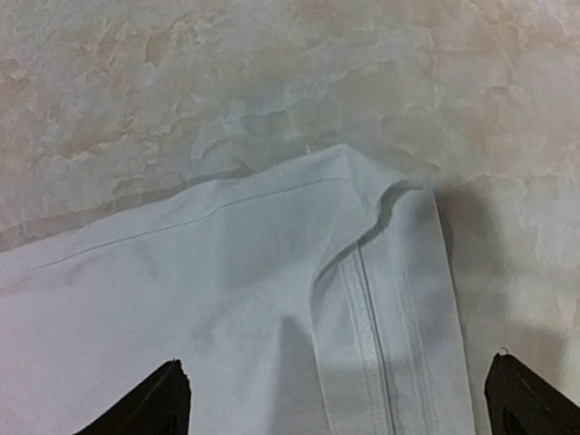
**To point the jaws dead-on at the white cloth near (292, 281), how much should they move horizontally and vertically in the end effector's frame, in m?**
Left by 0.019 meters, then down by 0.025 meters

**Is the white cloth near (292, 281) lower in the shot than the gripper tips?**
No

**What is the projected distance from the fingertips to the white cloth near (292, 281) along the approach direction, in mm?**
75 millimeters

